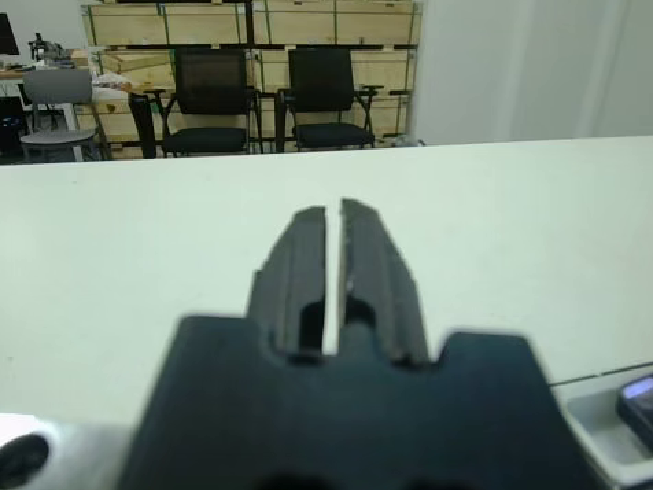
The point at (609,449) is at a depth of 16 cm.
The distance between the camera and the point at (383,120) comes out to 275 cm.
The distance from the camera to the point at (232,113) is 245 cm.
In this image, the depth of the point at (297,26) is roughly 250 cm.
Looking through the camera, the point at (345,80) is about 250 cm away.
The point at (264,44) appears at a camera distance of 252 cm.
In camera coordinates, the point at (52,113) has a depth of 261 cm.
